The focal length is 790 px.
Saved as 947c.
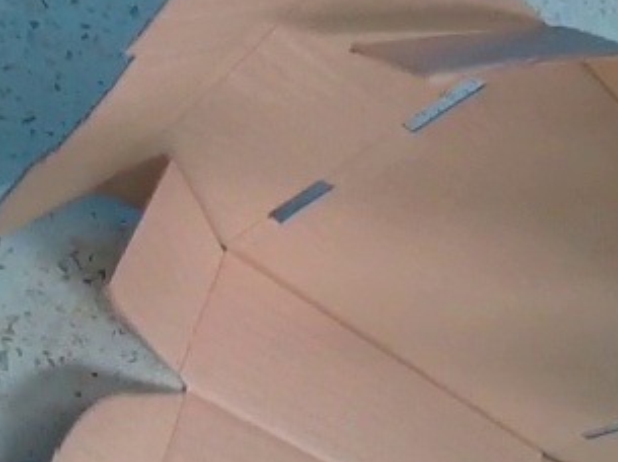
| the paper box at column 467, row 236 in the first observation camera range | 20.2 cm. |
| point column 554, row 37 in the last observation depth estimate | 15.0 cm. |
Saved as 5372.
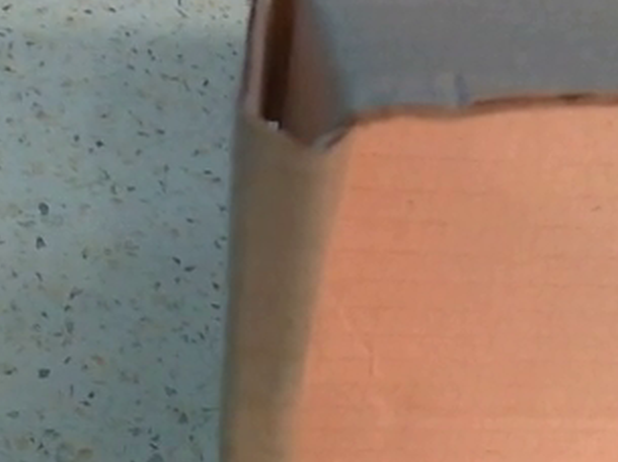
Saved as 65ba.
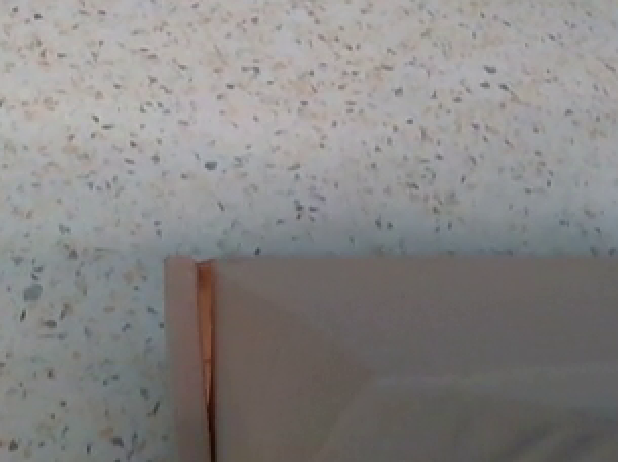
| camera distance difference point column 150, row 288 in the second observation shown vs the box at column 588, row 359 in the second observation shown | 12.0 cm. |
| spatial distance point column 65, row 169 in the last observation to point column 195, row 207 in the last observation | 3.7 cm. |
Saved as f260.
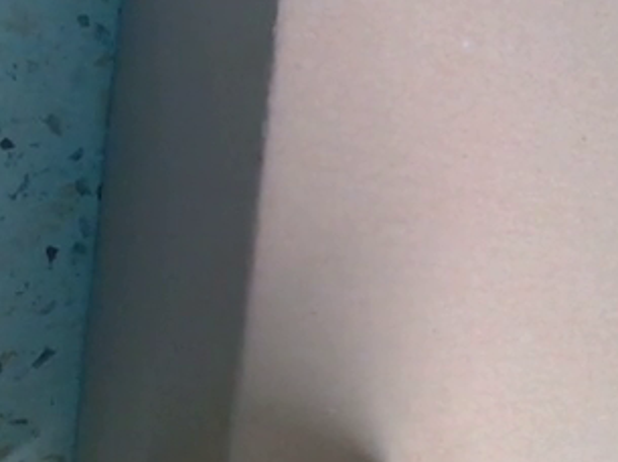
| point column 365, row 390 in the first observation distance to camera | 23.8 cm. |
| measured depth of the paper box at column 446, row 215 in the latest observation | 9.6 cm. |
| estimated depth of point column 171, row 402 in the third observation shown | 17.7 cm. |
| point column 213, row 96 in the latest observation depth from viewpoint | 8.6 cm. |
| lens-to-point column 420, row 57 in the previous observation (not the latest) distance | 27.2 cm. |
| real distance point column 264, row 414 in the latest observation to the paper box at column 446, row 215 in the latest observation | 3.3 cm. |
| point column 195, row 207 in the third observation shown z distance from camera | 21.2 cm. |
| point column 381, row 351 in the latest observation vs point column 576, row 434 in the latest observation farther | Point column 576, row 434 in the latest observation. |
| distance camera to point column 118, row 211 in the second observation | 24.0 cm. |
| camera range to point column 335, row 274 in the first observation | 22.1 cm. |
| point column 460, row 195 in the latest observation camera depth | 9.8 cm. |
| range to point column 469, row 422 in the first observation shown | 26.4 cm. |
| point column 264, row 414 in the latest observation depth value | 8.1 cm. |
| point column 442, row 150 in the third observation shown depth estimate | 24.6 cm. |
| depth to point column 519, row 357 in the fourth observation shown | 10.8 cm. |
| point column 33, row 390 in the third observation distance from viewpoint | 17.1 cm. |
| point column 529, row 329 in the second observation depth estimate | 10.6 cm. |
